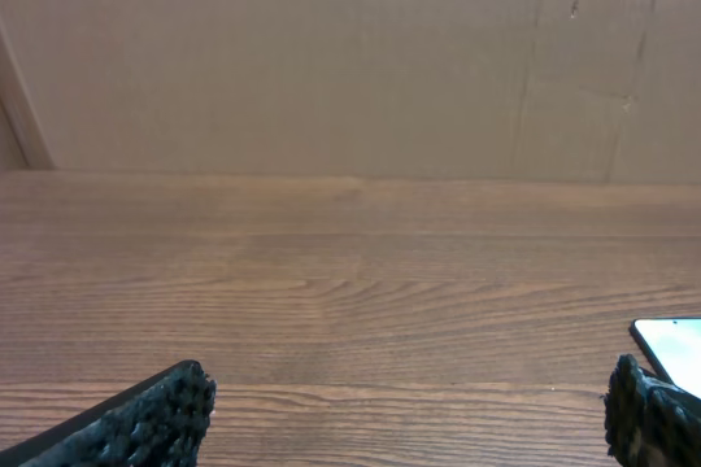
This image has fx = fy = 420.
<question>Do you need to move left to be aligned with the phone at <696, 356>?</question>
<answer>no</answer>
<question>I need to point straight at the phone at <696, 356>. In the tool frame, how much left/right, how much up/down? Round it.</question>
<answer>right: 22 centimeters, then down: 16 centimeters</answer>
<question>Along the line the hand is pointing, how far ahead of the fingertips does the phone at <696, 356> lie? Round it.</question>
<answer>18 centimeters</answer>
